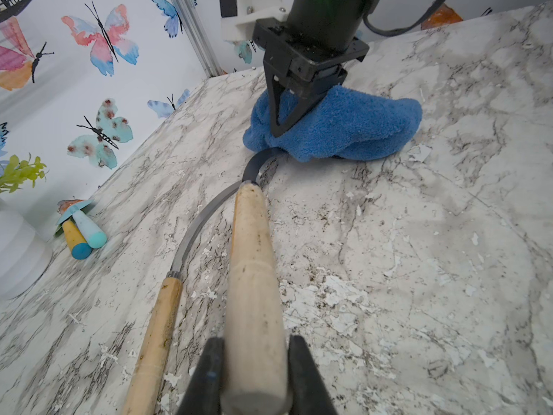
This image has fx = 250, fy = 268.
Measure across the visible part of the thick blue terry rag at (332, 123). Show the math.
Actual size ≈ 16.8 cm
Edges: (250, 124), (420, 122)
Size in pixels = √((420 − 250)² + (124 − 122)²) = 170 px
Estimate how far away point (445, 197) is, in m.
0.21
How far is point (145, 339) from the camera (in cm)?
21.8
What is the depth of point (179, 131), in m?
0.54
